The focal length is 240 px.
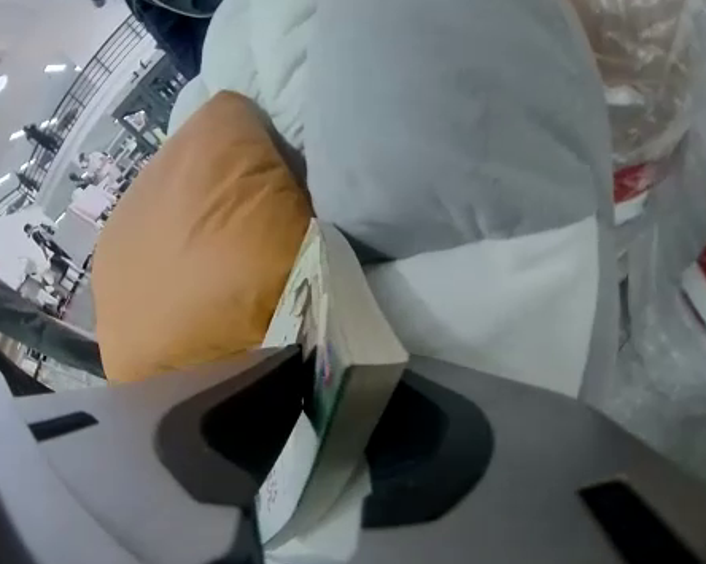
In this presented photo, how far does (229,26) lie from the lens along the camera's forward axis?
243mm

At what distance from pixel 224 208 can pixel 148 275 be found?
149 millimetres

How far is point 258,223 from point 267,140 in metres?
0.142

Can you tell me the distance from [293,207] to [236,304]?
0.116m

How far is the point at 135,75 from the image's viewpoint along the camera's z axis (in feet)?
3.454

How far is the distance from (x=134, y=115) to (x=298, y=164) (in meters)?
2.552

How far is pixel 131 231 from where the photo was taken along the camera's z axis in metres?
0.271

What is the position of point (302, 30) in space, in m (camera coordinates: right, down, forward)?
(-0.047, -0.259, 0.163)

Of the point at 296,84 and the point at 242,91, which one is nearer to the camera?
the point at 296,84

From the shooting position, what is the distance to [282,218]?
231mm

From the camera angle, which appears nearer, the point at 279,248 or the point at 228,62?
the point at 279,248

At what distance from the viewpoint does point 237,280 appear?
0.712 feet

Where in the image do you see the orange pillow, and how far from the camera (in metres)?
[204,250], 0.226 metres

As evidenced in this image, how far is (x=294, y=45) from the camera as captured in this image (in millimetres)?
180

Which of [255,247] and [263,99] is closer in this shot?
[255,247]

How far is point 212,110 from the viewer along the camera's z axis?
26.3 cm

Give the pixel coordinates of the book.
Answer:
(331, 345)

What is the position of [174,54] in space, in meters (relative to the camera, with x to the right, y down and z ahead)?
(-0.998, -1.243, 0.747)

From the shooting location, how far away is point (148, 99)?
1254 millimetres

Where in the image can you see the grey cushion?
(450, 75)
